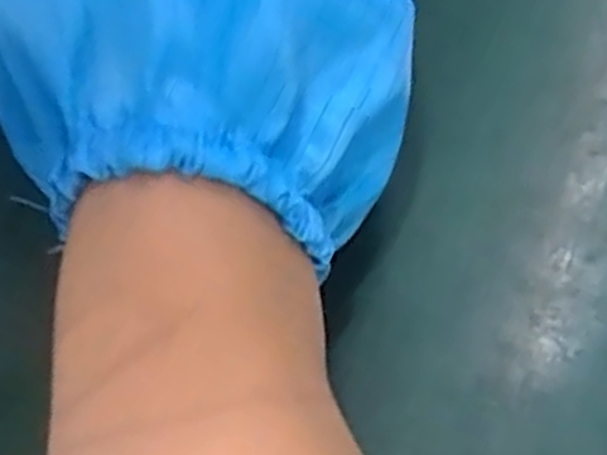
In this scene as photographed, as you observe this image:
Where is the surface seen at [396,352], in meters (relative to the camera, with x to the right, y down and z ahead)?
(0.026, 0.034, 0.245)

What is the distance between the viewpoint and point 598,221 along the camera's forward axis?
254mm

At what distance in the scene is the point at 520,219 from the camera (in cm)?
26.0

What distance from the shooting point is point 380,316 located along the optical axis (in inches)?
9.90

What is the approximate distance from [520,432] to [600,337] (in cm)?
3.5

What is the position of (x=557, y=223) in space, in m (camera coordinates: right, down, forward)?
(0.074, -0.001, 0.258)

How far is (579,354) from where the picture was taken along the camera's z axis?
23.8 cm

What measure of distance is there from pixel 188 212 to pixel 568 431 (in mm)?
120

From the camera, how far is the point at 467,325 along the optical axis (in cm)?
24.7

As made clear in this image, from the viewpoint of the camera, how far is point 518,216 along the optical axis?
26.1 cm

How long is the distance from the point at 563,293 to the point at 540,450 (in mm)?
45

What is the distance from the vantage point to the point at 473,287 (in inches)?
9.93

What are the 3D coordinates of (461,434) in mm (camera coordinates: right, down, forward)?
(42, 55, 233)

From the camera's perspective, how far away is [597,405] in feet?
0.76

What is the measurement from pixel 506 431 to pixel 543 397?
0.01 m

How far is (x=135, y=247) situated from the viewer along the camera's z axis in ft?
0.57
